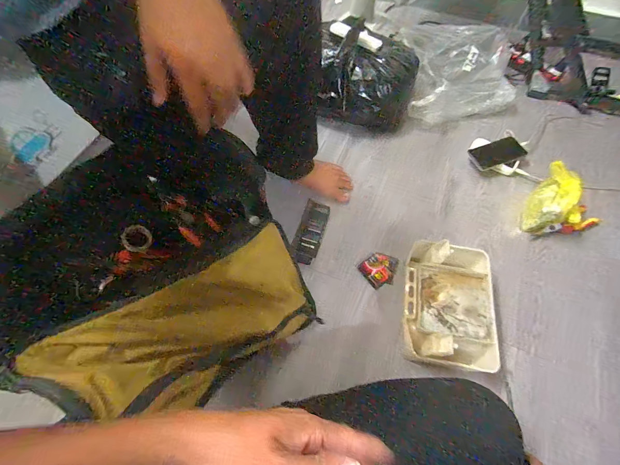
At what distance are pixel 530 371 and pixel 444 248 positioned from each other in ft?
0.938

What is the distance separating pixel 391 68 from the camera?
82.6 cm

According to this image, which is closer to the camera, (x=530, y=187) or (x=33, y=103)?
(x=33, y=103)

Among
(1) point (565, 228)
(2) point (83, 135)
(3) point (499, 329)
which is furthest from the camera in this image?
(2) point (83, 135)

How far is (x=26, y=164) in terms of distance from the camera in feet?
2.324

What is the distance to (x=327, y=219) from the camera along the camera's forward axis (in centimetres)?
75.1

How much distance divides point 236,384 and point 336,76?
2.585 feet

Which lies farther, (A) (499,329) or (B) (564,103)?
(B) (564,103)

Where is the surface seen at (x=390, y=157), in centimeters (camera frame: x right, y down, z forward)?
(23.0, -21.3, 82.5)

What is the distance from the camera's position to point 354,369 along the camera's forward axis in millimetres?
594

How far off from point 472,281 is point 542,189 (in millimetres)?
347

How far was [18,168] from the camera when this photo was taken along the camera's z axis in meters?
0.695

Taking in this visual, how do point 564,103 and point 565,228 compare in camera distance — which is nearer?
point 565,228

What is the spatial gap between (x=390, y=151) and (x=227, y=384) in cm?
69.8

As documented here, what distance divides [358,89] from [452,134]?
31.0 centimetres

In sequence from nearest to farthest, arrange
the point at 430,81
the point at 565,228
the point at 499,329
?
the point at 499,329
the point at 565,228
the point at 430,81

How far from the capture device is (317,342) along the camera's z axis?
613 mm

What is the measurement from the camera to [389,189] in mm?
802

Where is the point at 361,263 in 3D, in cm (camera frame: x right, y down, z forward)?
(12.4, 7.5, 69.6)

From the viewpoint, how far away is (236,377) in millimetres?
497

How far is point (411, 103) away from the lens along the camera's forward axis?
878 millimetres

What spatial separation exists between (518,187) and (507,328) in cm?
40.1

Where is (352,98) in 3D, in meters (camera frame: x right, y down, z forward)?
(0.120, -0.380, 0.825)
